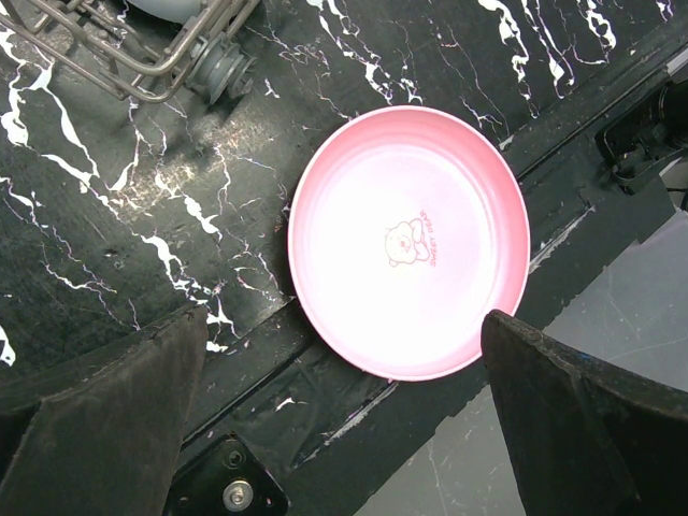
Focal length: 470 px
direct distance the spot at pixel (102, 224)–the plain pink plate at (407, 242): 21.2 cm
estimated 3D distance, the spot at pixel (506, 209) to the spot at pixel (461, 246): 4.7 cm
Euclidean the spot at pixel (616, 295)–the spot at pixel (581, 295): 4.6 cm
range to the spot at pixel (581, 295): 42.1 cm
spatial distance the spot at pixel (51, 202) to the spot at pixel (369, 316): 22.1 cm
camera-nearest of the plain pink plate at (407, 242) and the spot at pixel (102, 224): the spot at pixel (102, 224)
